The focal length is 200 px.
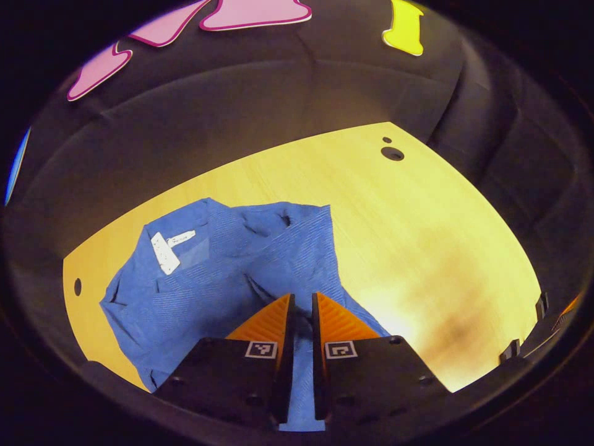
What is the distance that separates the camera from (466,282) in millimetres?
216

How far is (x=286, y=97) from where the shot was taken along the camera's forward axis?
244 mm

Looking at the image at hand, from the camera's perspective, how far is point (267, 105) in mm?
254

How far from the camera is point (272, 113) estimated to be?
272 mm

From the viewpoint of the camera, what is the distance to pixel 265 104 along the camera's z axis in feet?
0.820

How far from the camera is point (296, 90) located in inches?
9.18
